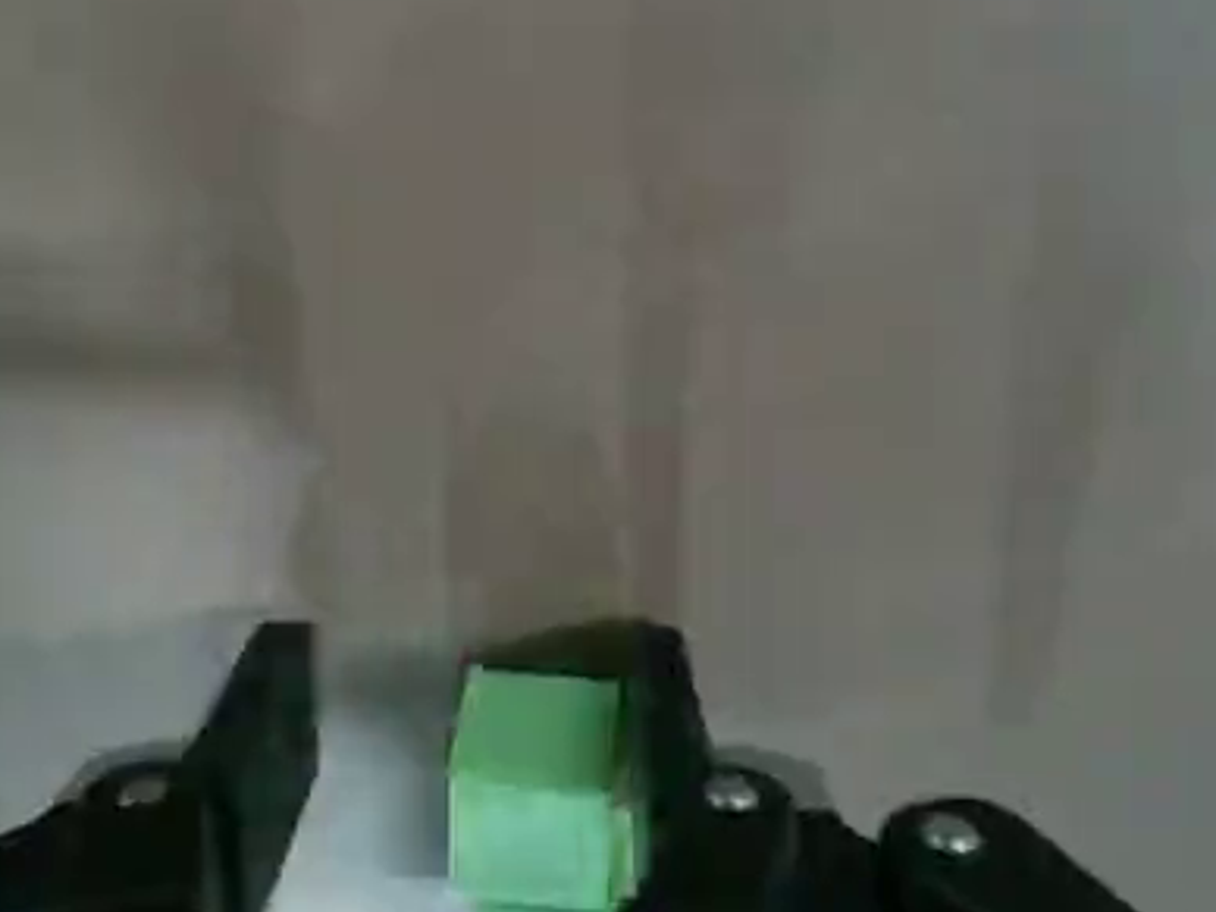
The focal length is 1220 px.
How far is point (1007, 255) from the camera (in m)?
0.13
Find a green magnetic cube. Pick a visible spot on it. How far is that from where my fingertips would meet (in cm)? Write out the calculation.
Where the fingertips would meet: at (473, 687), depth ≈ 15.6 cm
Green magnetic cube: at (543, 832), depth ≈ 13.9 cm
Ahead = object depth − fingertip depth = 13.9 − 15.6 = -1.7 cm
Right of the fingertips ≈ 0.9 cm
Down from the fingertips ≈ 1.1 cm
Straight-line distance = √(ahead² + right² + down²) = √((-1.7)² + 0.9² + 1.1²) = 2.2 cm
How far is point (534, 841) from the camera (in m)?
0.14
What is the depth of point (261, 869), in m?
0.12
